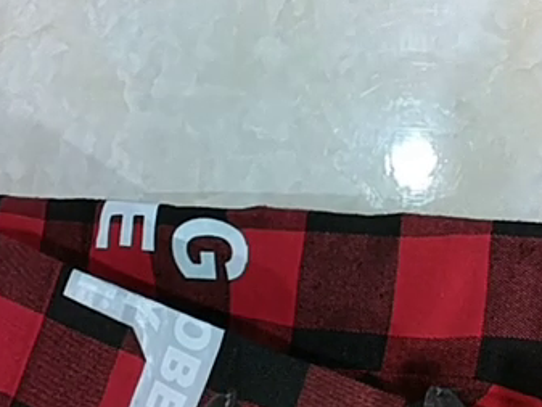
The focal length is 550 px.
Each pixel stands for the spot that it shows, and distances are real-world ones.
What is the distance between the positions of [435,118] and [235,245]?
9.9cm

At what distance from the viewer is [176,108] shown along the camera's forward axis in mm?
262

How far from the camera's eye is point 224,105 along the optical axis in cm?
25.2

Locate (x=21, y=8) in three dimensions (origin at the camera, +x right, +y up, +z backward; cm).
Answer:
(-16.5, 12.1, -31.6)

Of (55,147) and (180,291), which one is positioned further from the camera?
(55,147)

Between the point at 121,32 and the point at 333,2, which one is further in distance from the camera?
the point at 121,32

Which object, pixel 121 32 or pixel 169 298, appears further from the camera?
pixel 121 32

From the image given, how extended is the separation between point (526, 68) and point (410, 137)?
2.21 inches

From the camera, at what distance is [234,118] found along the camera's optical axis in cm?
24.9

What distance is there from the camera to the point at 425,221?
204mm

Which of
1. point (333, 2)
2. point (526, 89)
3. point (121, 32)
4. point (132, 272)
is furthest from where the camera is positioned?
point (121, 32)

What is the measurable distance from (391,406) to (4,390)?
0.156m

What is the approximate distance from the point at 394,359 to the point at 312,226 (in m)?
0.062

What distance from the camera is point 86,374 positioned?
21.1 centimetres

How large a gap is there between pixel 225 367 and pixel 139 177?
0.364ft

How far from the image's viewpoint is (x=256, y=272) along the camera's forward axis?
232 mm

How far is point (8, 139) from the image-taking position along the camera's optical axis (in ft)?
1.016

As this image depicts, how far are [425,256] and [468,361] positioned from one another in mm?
43

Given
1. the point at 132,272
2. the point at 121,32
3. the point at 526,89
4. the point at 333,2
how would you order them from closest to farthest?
the point at 526,89
the point at 333,2
the point at 132,272
the point at 121,32

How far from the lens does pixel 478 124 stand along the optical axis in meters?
0.207

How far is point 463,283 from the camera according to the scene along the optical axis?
0.191 m

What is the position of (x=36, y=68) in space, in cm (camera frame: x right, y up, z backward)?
(-14.3, 7.7, -30.5)

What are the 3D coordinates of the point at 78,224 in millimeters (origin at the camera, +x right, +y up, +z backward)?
(-99, -12, -270)
